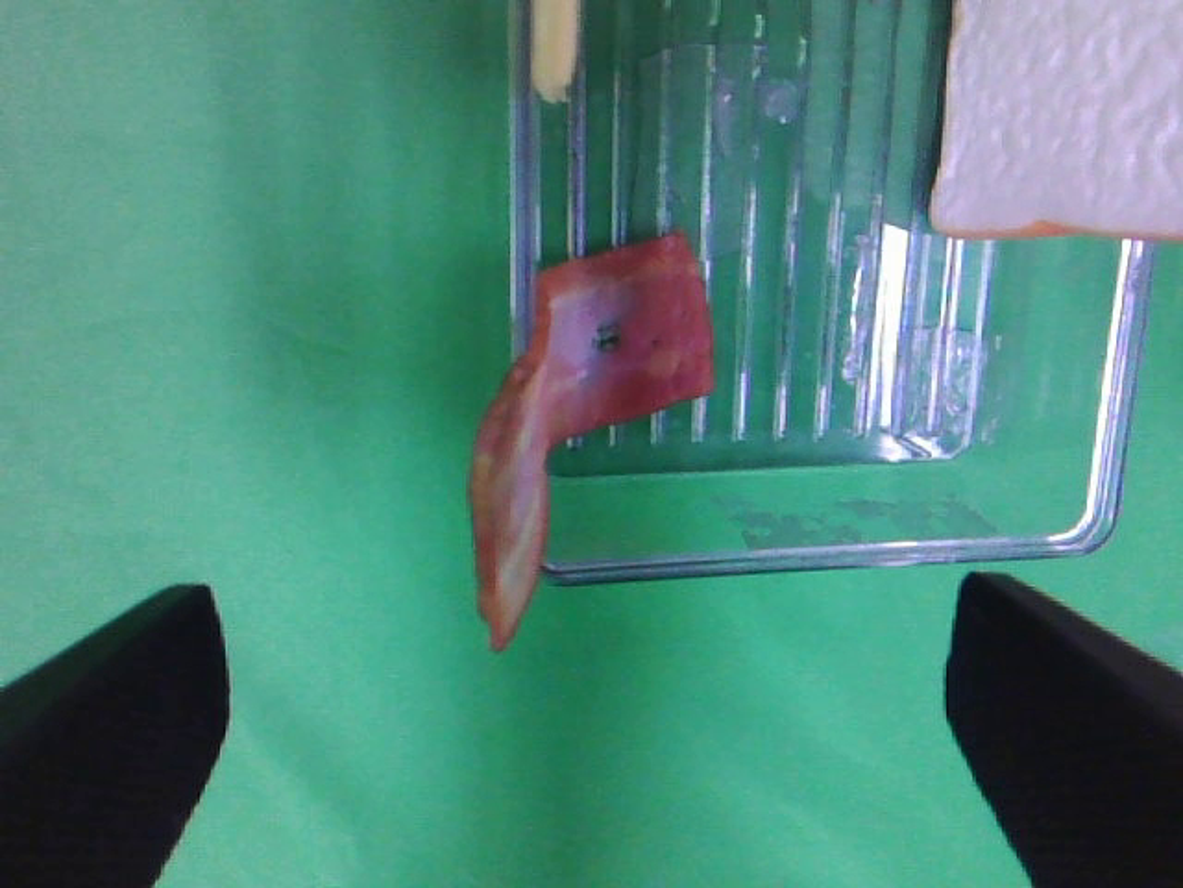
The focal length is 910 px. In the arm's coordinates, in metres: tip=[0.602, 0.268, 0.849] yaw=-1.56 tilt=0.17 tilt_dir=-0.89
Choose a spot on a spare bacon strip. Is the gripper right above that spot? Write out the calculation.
Spare bacon strip: at (583, 372)
Going straight down, the gripper lands at: (550, 520)
Offset right in the picture ≈ 0.016 m
Offset up in the picture ≈ 0.011 m
Picture right, in the arm's axes = (cos(yaw), sin(yaw)) = (cos(-1.56), sin(-1.56)) = (0.011, -1.000)
Picture up, in the arm's axes = (-sin(yaw), cos(yaw)) = (1.000, 0.011)
Move = offset right × picture right + offset up × picture up = 0.016 × (0.011, -1.000) + 0.011 × (1.000, 0.011) = (0.011, -0.016) m
Goal = tip + move = (0.602, 0.268) + (0.011, -0.016) = (0.613, 0.252) m
Distance to move = √(0.011² + (-0.016)²) = 0.019 m
Lined up (within 0.02 m)? 0.019 < 0.02, so yes
